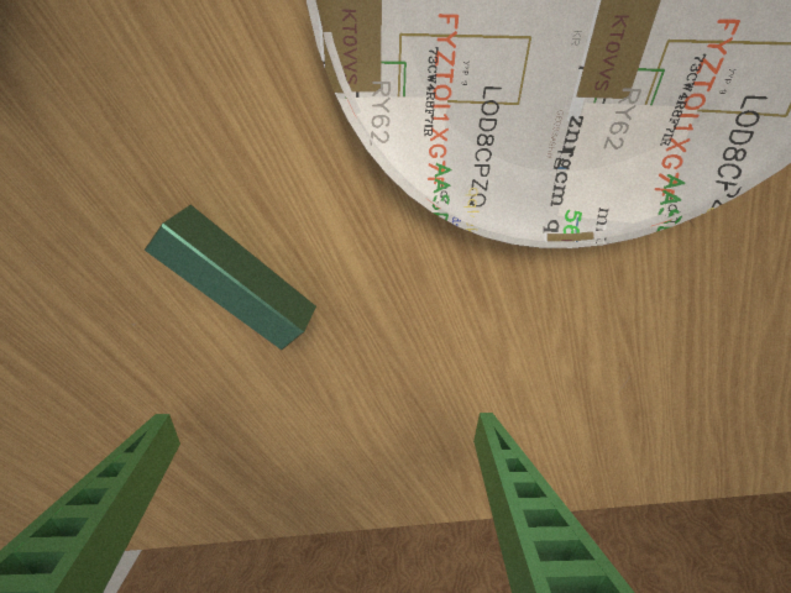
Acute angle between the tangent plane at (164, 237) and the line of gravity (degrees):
89
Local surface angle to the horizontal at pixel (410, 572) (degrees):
90
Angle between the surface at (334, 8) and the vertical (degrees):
60
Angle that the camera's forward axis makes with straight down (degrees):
35
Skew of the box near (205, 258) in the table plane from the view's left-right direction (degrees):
46
